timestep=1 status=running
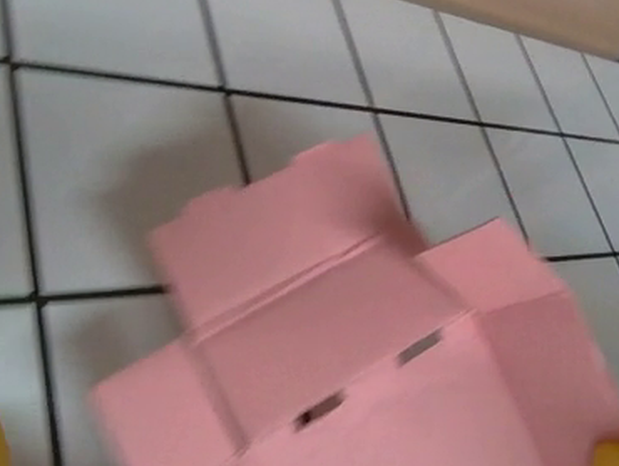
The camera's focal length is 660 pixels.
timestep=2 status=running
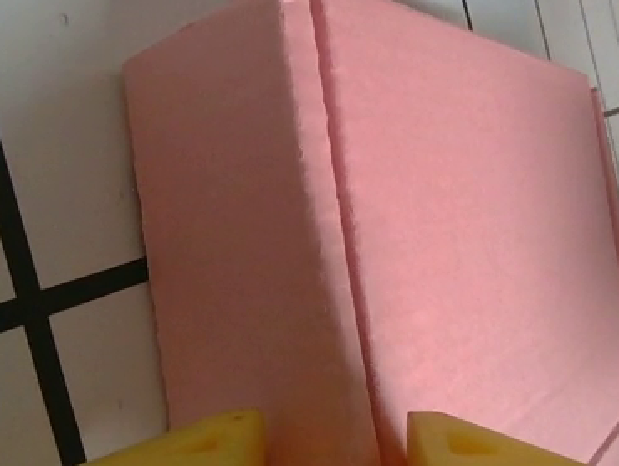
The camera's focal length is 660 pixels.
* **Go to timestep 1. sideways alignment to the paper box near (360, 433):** 0.5 inches to the right
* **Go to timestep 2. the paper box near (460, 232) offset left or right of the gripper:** 0.9 inches to the right
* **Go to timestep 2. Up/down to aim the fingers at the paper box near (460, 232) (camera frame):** up
